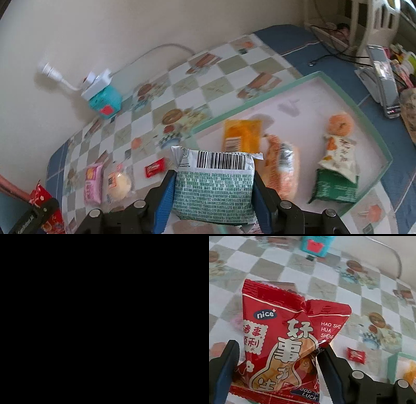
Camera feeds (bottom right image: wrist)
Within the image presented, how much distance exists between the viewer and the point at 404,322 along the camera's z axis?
0.406 meters

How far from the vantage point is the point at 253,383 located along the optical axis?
8.9 cm

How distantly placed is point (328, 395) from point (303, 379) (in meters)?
0.181

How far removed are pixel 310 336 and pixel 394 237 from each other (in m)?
0.457

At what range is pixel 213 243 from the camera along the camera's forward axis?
0.339m

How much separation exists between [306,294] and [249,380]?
27.4 centimetres

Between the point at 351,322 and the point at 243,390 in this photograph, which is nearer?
the point at 243,390

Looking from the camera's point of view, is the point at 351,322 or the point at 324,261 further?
the point at 324,261

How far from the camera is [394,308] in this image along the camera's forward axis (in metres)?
0.416

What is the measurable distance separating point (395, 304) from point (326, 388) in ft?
1.019

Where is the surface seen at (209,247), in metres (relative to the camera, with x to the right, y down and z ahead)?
(-0.259, -0.186, 0.328)

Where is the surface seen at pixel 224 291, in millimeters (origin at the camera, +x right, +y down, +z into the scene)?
(-173, -55, 287)

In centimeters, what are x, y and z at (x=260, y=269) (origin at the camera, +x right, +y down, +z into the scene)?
(-11.5, -11.2, 34.0)

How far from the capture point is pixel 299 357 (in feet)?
0.297

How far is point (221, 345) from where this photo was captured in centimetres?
23.9

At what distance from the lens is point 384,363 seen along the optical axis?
0.324 metres

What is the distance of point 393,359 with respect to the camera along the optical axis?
313 mm

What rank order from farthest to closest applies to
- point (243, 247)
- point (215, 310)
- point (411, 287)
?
point (411, 287)
point (243, 247)
point (215, 310)

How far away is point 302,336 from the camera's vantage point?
0.298ft

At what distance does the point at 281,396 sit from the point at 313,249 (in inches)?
15.18

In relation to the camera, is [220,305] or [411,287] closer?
[220,305]

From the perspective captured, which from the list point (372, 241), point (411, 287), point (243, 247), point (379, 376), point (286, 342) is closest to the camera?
point (286, 342)

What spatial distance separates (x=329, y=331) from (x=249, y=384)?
2.25 inches
